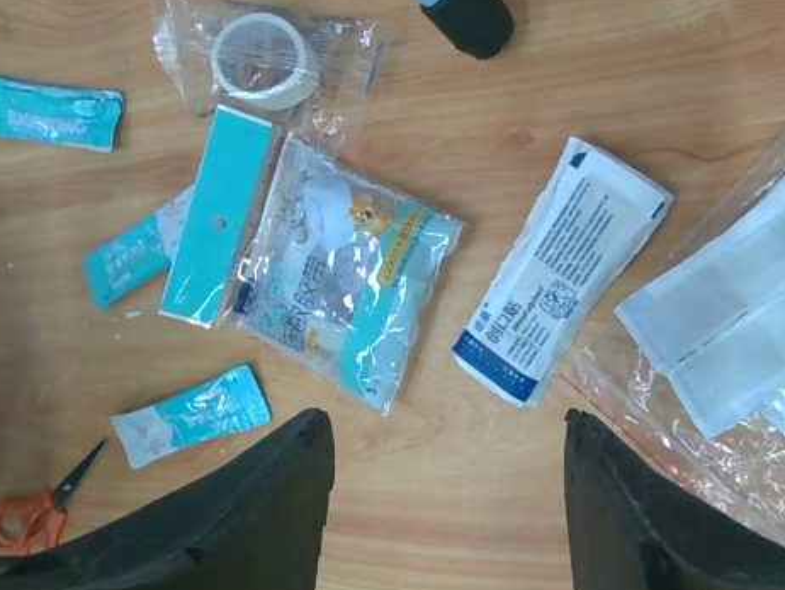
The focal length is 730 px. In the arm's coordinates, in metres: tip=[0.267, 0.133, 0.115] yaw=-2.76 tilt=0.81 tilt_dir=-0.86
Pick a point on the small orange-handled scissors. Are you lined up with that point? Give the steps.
Small orange-handled scissors: pixel (38, 512)
Going straight down, the gripper lands at: (546, 360)
Error right in the picture ≈ -0.239 m
Error up in the picture ≈ -0.081 m
Picture right, in the arm's axes = (cos(yaw), sin(yaw)) = (cos(-2.76), sin(-2.76)) = (-0.928, -0.372)
Picture up, in the arm's axes = (-sin(yaw), cos(yaw)) = (0.372, -0.928)
Move = error right × picture right + error up × picture up = -0.239 × (-0.928, -0.372) + (-0.081) × (0.372, -0.928) = (0.192, 0.164) m
Goal = tip + move = (0.267, 0.133) + (0.192, 0.164) = (0.459, 0.297) m
Length of the move = √(0.192² + 0.164²) = 0.253 m
Lined up (within 0.02 m)? 0.253 ≥ 0.02, so no
